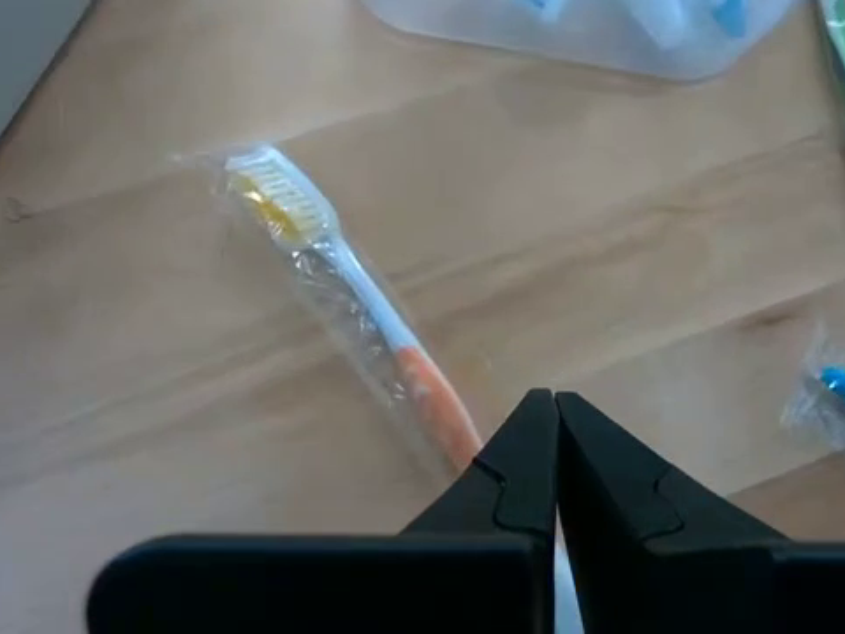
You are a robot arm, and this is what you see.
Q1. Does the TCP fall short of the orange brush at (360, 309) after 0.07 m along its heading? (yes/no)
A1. no

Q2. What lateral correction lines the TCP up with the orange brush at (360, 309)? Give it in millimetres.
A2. left 46 mm

